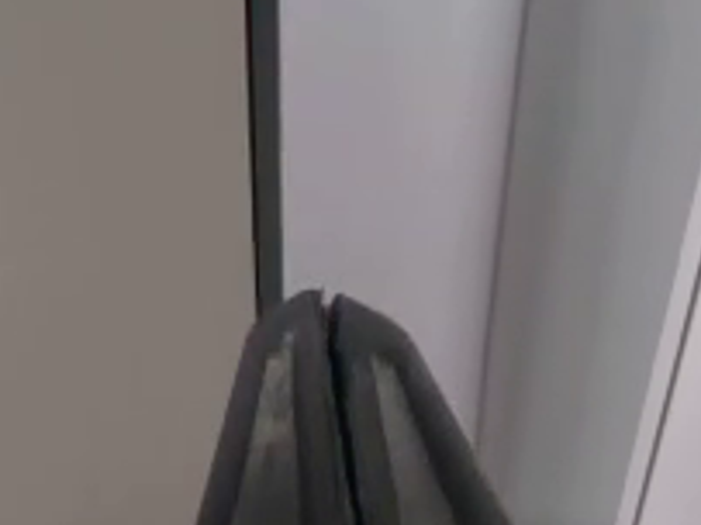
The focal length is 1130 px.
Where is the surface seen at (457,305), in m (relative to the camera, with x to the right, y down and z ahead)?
(0.079, 0.035, 0.879)

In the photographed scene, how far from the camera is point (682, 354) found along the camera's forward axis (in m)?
0.554

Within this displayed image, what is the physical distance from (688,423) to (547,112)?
22.8 cm

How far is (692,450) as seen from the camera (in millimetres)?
592

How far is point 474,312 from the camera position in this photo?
88.5 centimetres

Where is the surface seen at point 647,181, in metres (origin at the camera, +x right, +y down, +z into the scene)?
(0.141, -0.037, 0.569)

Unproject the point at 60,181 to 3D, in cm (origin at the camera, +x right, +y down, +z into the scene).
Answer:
(-12.6, -3.5, 48.3)

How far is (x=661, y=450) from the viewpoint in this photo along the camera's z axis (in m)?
0.589

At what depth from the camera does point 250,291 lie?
0.524 meters

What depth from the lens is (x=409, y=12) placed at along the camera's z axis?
29.44 inches

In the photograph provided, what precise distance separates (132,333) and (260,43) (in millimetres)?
146

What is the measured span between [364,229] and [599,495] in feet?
0.911

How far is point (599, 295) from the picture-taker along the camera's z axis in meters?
0.634

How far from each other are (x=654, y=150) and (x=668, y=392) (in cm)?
11.7

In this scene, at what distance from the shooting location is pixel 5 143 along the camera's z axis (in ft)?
1.552

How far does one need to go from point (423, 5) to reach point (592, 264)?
0.213m

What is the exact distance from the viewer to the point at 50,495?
0.567 meters
